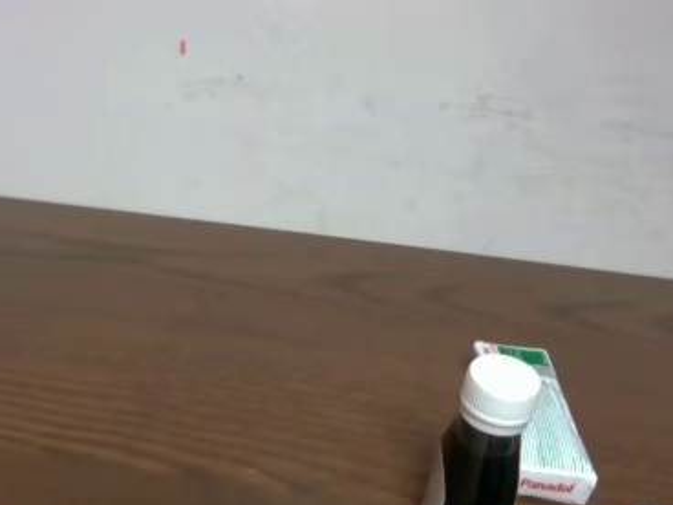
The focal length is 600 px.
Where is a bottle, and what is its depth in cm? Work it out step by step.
Position in the image: (470, 494)
Opposite edges: (435, 461), (516, 483)
Size in pixels = sqrt((516 - 435)^2 + (483 - 461)^2) = 84 px
True size: about 3.5 cm
Distance from the camera = focal length * true size / size in pixels = 600 * 3.5 / 84 = 25.0 cm
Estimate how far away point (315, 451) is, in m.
0.351
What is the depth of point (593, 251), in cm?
59.7
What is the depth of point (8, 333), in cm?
42.7
